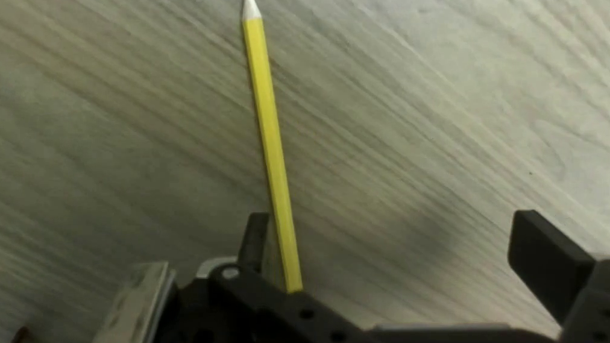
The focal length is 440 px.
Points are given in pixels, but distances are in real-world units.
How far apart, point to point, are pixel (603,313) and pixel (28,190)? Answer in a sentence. Measured point to point, pixel (603,313) and pixel (28,190) are 19.0 centimeters apart.
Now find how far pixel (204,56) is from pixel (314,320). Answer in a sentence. The direct distance between pixel (314,320) and pixel (204,56) works out to 11.1 centimeters.
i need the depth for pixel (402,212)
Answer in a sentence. The camera is separated from pixel (402,212) by 19.7 centimeters.
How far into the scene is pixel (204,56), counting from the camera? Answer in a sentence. The z-distance from the camera to pixel (204,56) is 16.4 centimeters.
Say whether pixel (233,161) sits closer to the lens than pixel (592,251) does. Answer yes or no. Yes
